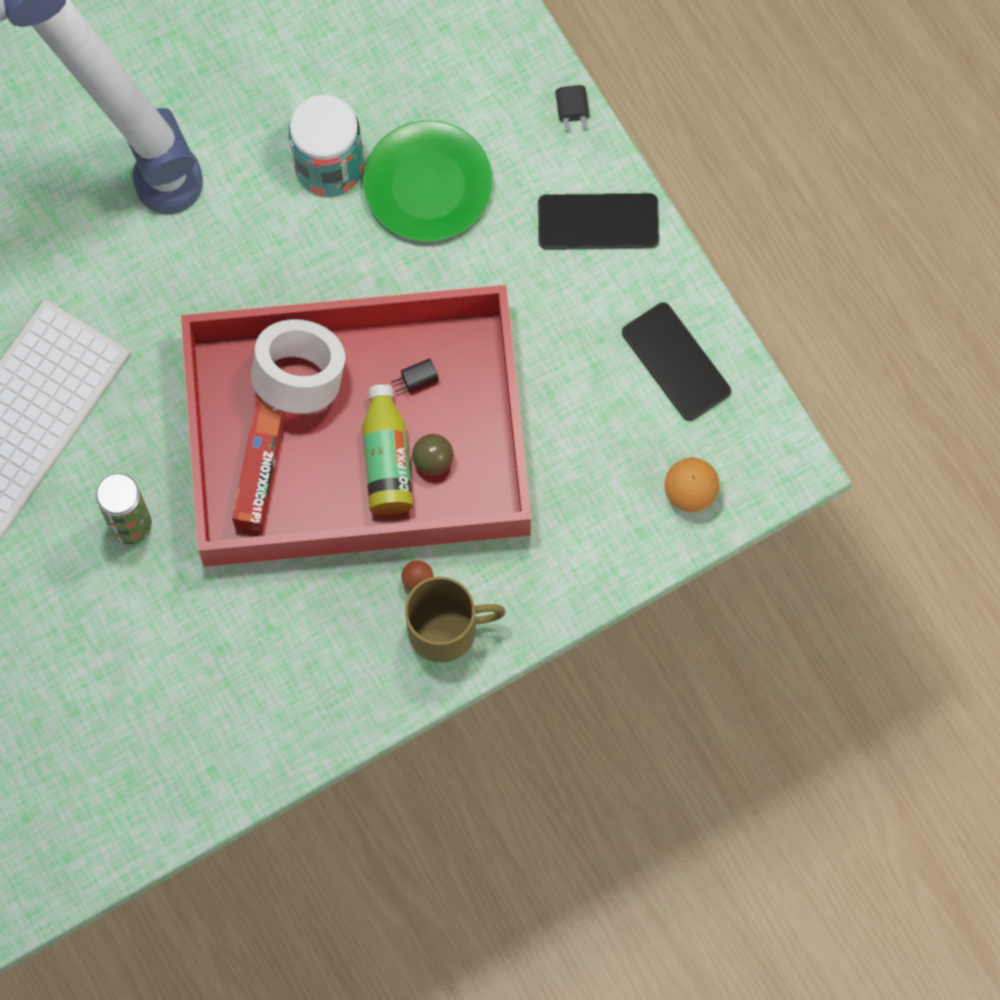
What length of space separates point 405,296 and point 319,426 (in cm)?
19.3

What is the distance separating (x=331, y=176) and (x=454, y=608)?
56.1 centimetres

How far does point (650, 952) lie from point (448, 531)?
0.866 metres

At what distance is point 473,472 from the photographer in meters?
3.804

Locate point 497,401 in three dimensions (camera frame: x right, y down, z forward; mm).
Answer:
(-3, -122, 3830)

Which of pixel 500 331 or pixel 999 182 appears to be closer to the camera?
pixel 500 331

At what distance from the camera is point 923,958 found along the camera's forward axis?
429.9 centimetres

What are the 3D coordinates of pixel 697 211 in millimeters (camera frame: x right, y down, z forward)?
(294, -429, 4613)

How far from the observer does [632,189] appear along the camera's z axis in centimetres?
391.1

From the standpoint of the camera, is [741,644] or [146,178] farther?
[741,644]

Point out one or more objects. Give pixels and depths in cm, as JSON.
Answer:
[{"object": "bottle", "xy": [386, 454], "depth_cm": 375.5}, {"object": "box", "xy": [258, 466], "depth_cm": 376.1}]

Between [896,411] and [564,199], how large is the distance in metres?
0.837

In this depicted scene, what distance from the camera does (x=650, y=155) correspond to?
4.639 metres

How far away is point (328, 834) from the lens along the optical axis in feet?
14.276

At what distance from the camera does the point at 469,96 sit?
394.8cm

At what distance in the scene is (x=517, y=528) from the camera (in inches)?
147.53

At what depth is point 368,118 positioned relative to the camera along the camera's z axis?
394.0 cm
